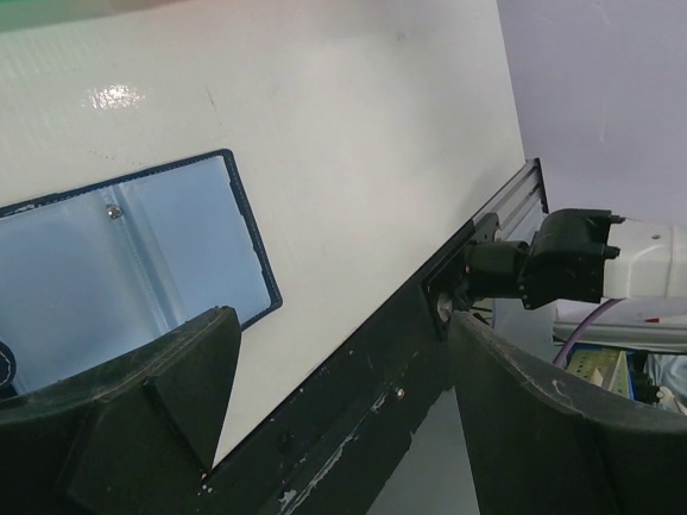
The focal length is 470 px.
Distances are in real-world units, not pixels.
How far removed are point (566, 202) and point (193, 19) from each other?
63.8 cm

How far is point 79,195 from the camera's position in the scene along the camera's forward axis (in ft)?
0.69

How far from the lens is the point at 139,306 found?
0.23 m

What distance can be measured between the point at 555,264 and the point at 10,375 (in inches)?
15.67

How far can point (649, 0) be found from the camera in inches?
21.79

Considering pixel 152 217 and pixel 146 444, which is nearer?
pixel 146 444

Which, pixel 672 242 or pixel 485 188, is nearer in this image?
pixel 672 242

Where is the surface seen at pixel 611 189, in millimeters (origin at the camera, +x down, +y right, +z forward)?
(-101, 399, 678)

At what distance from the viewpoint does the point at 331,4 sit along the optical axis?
35.7cm

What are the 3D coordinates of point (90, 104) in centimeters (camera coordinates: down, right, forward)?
(-7.2, -11.8, 22.0)

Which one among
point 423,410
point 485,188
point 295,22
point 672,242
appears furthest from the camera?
point 485,188

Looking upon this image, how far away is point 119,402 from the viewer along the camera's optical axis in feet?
0.25

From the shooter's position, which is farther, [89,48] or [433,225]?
[433,225]

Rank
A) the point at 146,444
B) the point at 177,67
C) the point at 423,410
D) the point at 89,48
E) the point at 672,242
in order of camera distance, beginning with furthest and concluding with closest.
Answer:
1. the point at 423,410
2. the point at 672,242
3. the point at 177,67
4. the point at 89,48
5. the point at 146,444

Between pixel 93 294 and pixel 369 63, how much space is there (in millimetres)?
287

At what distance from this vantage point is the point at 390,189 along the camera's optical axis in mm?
410

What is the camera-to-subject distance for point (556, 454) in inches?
2.59

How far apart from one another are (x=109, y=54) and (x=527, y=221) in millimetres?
601

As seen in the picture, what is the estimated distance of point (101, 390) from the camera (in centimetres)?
8.1

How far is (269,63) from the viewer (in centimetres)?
30.6

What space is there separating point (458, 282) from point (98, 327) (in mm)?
364

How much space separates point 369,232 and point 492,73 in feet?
1.17

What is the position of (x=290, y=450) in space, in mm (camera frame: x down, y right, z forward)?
(130, -36, 311)
